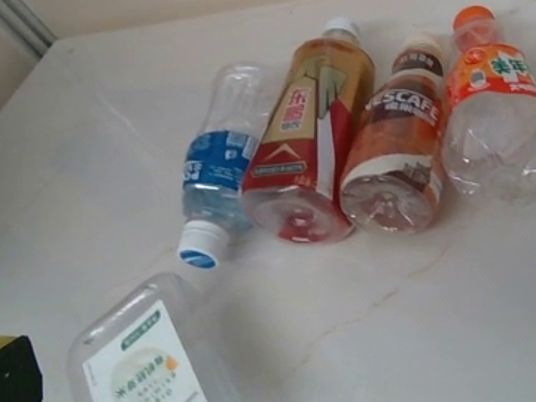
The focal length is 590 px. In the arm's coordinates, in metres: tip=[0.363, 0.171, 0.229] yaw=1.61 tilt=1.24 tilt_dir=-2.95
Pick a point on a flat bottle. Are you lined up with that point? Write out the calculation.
Flat bottle: pixel (161, 399)
Going straight down, the gripper lands: below the image
Error right in the image ≈ -0.164 m
Error up in the image ≈ 0.073 m
Image right, in the arm's axes = (cos(yaw), sin(yaw)) = (cos(1.61), sin(1.61)) = (-0.039, 0.999)
Image up, in the arm's axes = (-sin(yaw), cos(yaw)) = (-0.999, -0.039)
Move = error right × image right + error up × image up = -0.164 × (-0.039, 0.999) + 0.073 × (-0.999, -0.039) = (-0.067, -0.167) m
New position = tip + move = (0.363, 0.171) + (-0.067, -0.167) = (0.296, 0.004) m
Length of the move = √((-0.067)² + (-0.167)²) = 0.180 m
Lined up (within 0.02 m)? 0.180 ≥ 0.02, so no
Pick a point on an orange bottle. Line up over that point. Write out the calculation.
Orange bottle: pixel (496, 107)
Going straight down, the gripper lands: below the image
Error right in the image ≈ 0.037 m
Error up in the image ≈ 0.203 m
Image right, in the arm's axes = (cos(yaw), sin(yaw)) = (cos(1.61), sin(1.61)) = (-0.039, 0.999)
Image up, in the arm's axes = (-sin(yaw), cos(yaw)) = (-0.999, -0.039)
Move = error right × image right + error up × image up = 0.037 × (-0.039, 0.999) + 0.203 × (-0.999, -0.039) = (-0.204, 0.029) m
New position = tip + move = (0.363, 0.171) + (-0.204, 0.029) = (0.159, 0.200) m
Length of the move = √((-0.204)² + 0.029²) = 0.206 m
Already lined up (within 0.02 m)? 0.206 ≥ 0.02, so no
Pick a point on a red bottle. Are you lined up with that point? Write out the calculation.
Red bottle: pixel (305, 137)
Going straight down, the gripper lands: below the image
Error right in the image ≈ -0.077 m
Error up in the image ≈ 0.216 m
Image right, in the arm's axes = (cos(yaw), sin(yaw)) = (cos(1.61), sin(1.61)) = (-0.039, 0.999)
Image up, in the arm's axes = (-sin(yaw), cos(yaw)) = (-0.999, -0.039)
Move = error right × image right + error up × image up = -0.077 × (-0.039, 0.999) + 0.216 × (-0.999, -0.039) = (-0.213, -0.085) m
New position = tip + move = (0.363, 0.171) + (-0.213, -0.085) = (0.150, 0.086) m
Length of the move = √((-0.213)² + (-0.085)²) = 0.229 m
Lined up (within 0.02 m)? 0.229 ≥ 0.02, so no
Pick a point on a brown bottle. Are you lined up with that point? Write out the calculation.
Brown bottle: pixel (395, 149)
Going straight down, the gripper lands: below the image
Error right in the image ≈ -0.022 m
Error up in the image ≈ 0.189 m
Image right, in the arm's axes = (cos(yaw), sin(yaw)) = (cos(1.61), sin(1.61)) = (-0.039, 0.999)
Image up, in the arm's axes = (-sin(yaw), cos(yaw)) = (-0.999, -0.039)
Move = error right × image right + error up × image up = -0.022 × (-0.039, 0.999) + 0.189 × (-0.999, -0.039) = (-0.188, -0.029) m
New position = tip + move = (0.363, 0.171) + (-0.188, -0.029) = (0.175, 0.142) m
Length of the move = √((-0.188)² + (-0.029)²) = 0.190 m
Lined up (within 0.02 m)? 0.190 ≥ 0.02, so no
